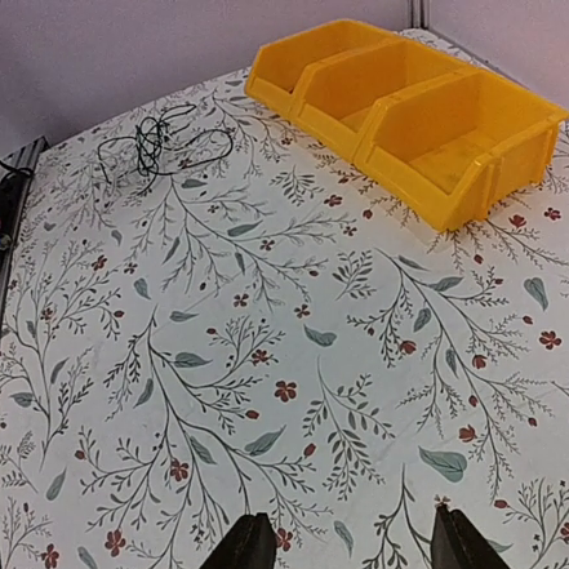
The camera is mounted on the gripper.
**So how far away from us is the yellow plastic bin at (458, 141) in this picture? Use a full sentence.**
The distance from the camera to the yellow plastic bin at (458, 141) is 45.3cm.

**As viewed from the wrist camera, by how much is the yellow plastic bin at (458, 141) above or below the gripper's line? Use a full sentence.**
In the end effector frame, the vertical misalignment between the approach axis and the yellow plastic bin at (458, 141) is 6.1cm up.

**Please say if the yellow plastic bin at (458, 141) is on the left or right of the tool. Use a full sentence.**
From the hand's current position, the yellow plastic bin at (458, 141) is to the right.

